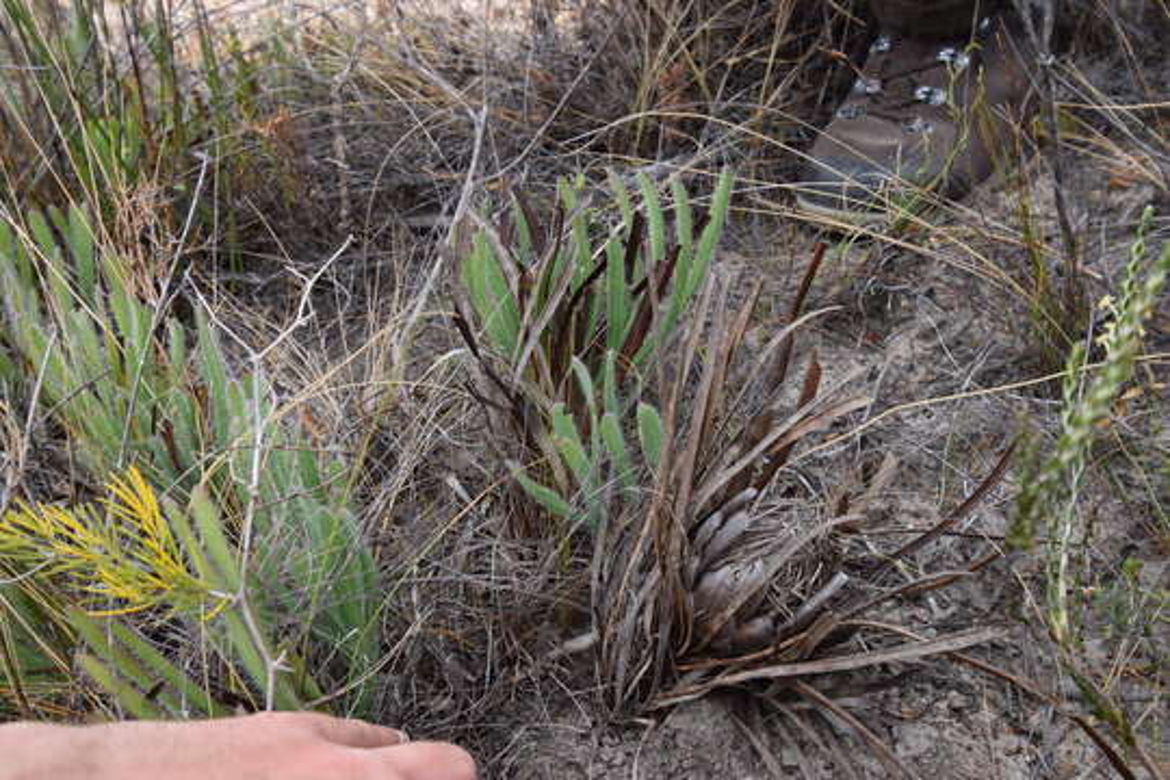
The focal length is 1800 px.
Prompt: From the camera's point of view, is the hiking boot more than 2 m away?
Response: no

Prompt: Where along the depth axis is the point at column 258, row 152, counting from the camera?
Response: The distance from the camera to the point at column 258, row 152 is 1.293 m.

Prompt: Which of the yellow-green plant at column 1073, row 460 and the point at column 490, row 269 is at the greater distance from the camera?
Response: In terms of distance to the camera, between the yellow-green plant at column 1073, row 460 and the point at column 490, row 269 the larger belongs to the point at column 490, row 269.

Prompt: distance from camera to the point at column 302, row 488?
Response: In camera coordinates, the point at column 302, row 488 has a depth of 0.948 m.

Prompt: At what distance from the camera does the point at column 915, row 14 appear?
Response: The depth at the point at column 915, row 14 is 1.320 m.

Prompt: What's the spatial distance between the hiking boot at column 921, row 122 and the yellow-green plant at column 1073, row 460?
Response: The distance separating the hiking boot at column 921, row 122 and the yellow-green plant at column 1073, row 460 is roughly 0.513 m.

